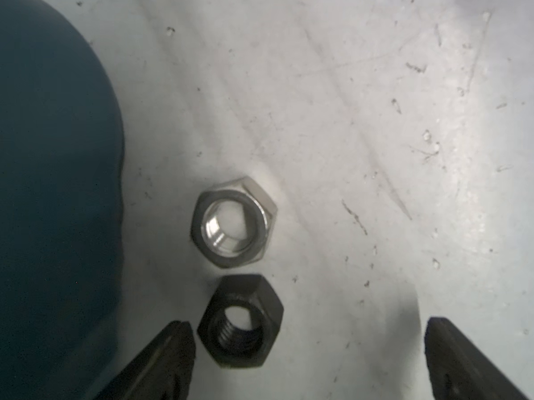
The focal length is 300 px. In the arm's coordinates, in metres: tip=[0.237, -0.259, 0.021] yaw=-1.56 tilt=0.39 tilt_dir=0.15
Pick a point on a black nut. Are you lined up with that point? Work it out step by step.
Black nut: at (240, 321)
Going straight down, the gripper lands at: (297, 315)
Gap right in the picture ≈ -0.019 m
Gap up in the picture ≈ -0.001 m
Picture right, in the arm's axes = (cos(yaw), sin(yaw)) = (cos(-1.56), sin(-1.56)) = (0.011, -1.000)
Picture up, in the arm's axes = (-sin(yaw), cos(yaw)) = (1.000, 0.011)
Move = gap right × picture right + gap up × picture up = -0.019 × (0.011, -1.000) + (-0.001) × (1.000, 0.011) = (-0.001, 0.019) m
Target = tip + move = (0.237, -0.259) + (-0.001, 0.019) = (0.236, -0.240) m
Length of the move = √((-0.001)² + 0.019²) = 0.019 m
Lined up (within 0.02 m)? 0.019 < 0.02, so yes
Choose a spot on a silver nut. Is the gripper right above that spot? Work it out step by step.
Silver nut: at (234, 222)
Going straight down, the gripper lands at: (297, 315)
Gap right in the picture ≈ -0.020 m
Gap up in the picture ≈ 0.032 m
Picture right, in the arm's axes = (cos(yaw), sin(yaw)) = (cos(-1.56), sin(-1.56)) = (0.011, -1.000)
Picture up, in the arm's axes = (-sin(yaw), cos(yaw)) = (1.000, 0.011)
Move = gap right × picture right + gap up × picture up = -0.020 × (0.011, -1.000) + 0.032 × (1.000, 0.011) = (0.032, 0.020) m
Target = tip + move = (0.237, -0.259) + (0.032, 0.020) = (0.269, -0.239) m
Length of the move = √(0.032² + 0.020²) = 0.038 m
Lined up (within 0.02 m)? 0.038 ≥ 0.02, so no
